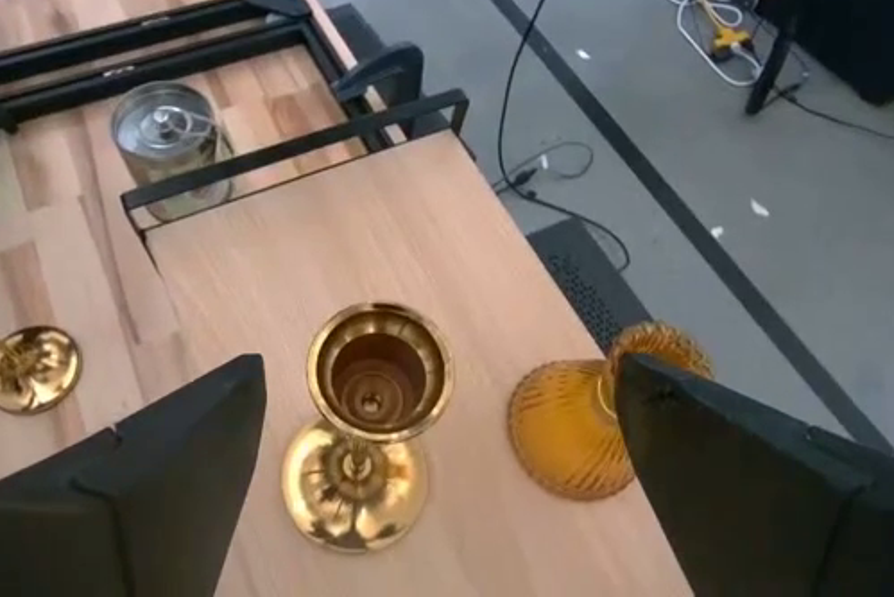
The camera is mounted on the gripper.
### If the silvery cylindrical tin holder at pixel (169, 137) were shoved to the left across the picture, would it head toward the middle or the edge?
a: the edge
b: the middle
a

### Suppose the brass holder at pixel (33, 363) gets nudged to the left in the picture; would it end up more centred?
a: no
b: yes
a

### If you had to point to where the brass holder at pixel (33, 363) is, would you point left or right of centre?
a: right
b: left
b

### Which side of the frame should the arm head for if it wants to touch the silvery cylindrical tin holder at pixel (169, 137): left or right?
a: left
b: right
a

